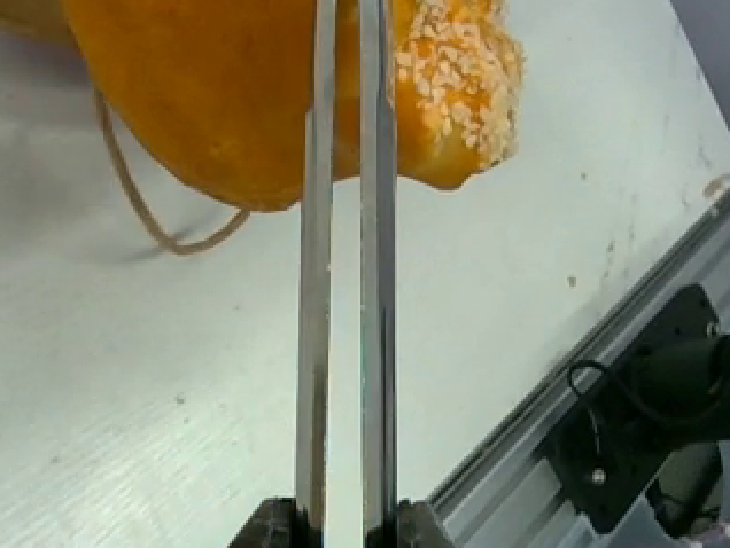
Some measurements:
[request] The point at (x=593, y=448) vs the point at (x=625, y=173): is the first one nearer the camera?
[reply] yes
[request] What's the camera's distance to the point at (x=60, y=308)?
[reply] 0.359 m
[request] By what amount is the point at (x=588, y=30) deeper than the spot at (x=191, y=8)?
[reply] 0.419 m
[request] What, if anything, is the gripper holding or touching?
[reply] The metal jaws are over an orange-brown, bread-like item, but it isn't clear whether they are touching it.
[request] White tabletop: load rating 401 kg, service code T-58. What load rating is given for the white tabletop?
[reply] 401 kg
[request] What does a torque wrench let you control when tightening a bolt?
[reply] It lets you control how much twisting force is applied to the bolt.
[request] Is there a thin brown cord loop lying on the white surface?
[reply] Yes, a thin brown cord loops out onto the white surface.
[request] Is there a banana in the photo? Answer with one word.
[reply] No
